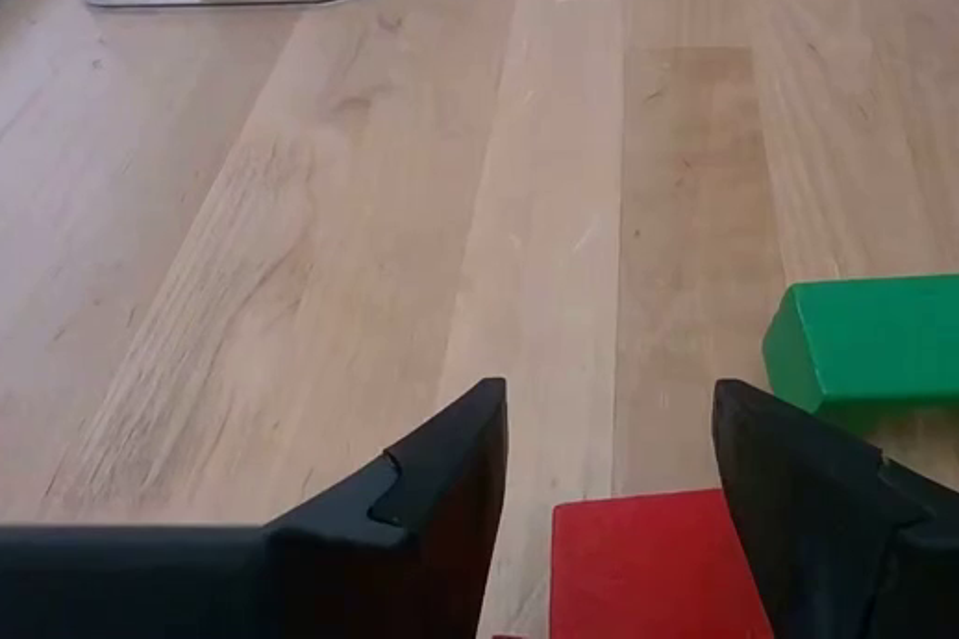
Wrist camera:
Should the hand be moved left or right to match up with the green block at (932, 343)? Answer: right
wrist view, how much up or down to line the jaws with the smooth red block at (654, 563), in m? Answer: 0.035 down
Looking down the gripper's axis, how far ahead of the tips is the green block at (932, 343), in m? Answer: 0.021
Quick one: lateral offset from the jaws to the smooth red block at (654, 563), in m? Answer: 0.010 right
